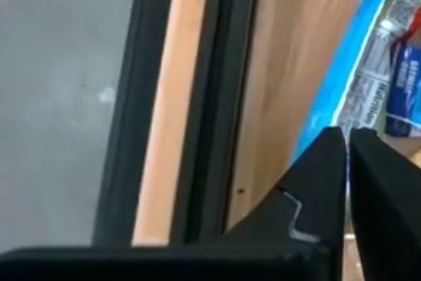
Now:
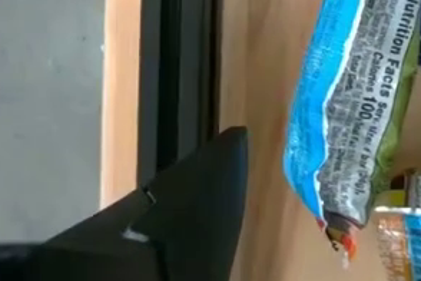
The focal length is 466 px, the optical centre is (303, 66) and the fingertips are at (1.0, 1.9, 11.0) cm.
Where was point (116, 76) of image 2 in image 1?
[167, 121]
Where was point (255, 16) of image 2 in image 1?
[271, 86]
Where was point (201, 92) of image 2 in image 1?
[228, 137]
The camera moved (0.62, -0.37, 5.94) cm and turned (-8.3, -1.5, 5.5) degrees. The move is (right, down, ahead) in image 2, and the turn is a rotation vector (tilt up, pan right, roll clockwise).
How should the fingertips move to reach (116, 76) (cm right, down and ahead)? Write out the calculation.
Same point in image 1: (167, 121)
Lens distortion: small
Without the rotation = (167, 121) rotated by (8.3, 1.5, -5.5) degrees = (184, 65)
Shift in x = 184 - 116 = 68 px
Pixels from centre = 184 - 303 = -119 px
Depth = (focal length · move right - pixels from centre · move ahead) / shift = (466 · 0.62 - (-119) · 5.94) / 68 = (288.92 - (-706.86)) / 68 = 995.78 / 68 = 14.6 cm
Right of the camera = (x - centre x) · depth / focal length = (116 - 303) · 14.6 / 466 = -5.9 cm
Down from the camera = (y - centre y) · depth / focal length = (76 - 66) · 14.6 / 466 = 0.3 cm
Offset = (right, down, depth) - fingertips = (-5.9, 0.3, 14.6) - (1.0, 1.9, 11.0) = (-6.9, -1.6, 3.6) cm
Would the fingertips close on that exact spot? no
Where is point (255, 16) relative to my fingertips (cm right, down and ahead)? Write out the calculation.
Same point in image 1: (271, 86)
Lens distortion: small
Without the rotation = (271, 86) rotated by (8.3, 1.5, -5.5) degrees = (282, 21)
Shift in x = 282 - 255 = 27 px
Pixels from centre = 282 - 303 = -21 px
Depth = (focal length · move right - pixels from centre · move ahead) / shift = (466 · 0.62 - (-21) · 5.94) / 27 = (288.92 - (-124.74)) / 27 = 413.66 / 27 = 15.3 cm
Right of the camera = (x - centre x) · depth / focal length = (255 - 303) · 15.3 / 466 = -1.6 cm
Down from the camera = (y - centre y) · depth / focal length = (16 - 66) · 15.3 / 466 = -1.6 cm
Offset = (right, down, depth) - fingertips = (-1.6, -1.6, 15.3) - (1.0, 1.9, 11.0) = (-2.6, -3.5, 4.3) cm
Would the fingertips close on that exact spot? no
